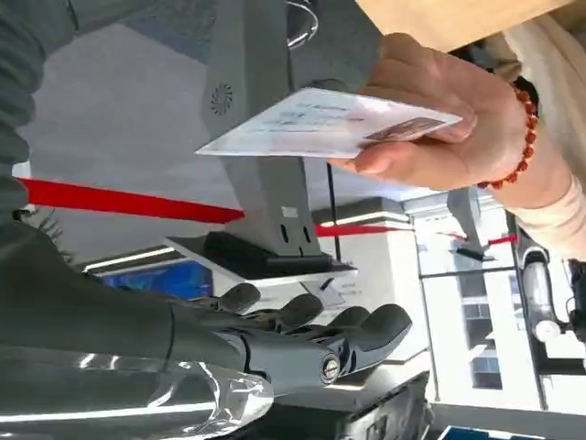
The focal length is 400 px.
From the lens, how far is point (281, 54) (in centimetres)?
128.0

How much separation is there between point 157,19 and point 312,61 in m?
0.777

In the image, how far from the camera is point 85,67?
1.803 m

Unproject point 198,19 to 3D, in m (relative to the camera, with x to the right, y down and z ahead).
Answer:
(-0.378, -0.798, 1.573)

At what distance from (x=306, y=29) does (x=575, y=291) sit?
61.25 inches

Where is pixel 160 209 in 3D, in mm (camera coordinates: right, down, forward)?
(-350, -28, 1044)

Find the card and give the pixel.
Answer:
[328, 124]

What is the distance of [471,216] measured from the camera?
334.4 cm

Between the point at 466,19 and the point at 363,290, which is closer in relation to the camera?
the point at 466,19

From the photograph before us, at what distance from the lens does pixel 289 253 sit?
1.030m

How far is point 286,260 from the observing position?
1002 millimetres

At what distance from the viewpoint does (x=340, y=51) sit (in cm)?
194.6

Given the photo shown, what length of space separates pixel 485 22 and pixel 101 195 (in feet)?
2.705

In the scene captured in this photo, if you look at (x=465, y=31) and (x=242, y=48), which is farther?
(x=242, y=48)

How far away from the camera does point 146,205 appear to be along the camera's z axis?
101.6 centimetres

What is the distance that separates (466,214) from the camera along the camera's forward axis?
11.112ft
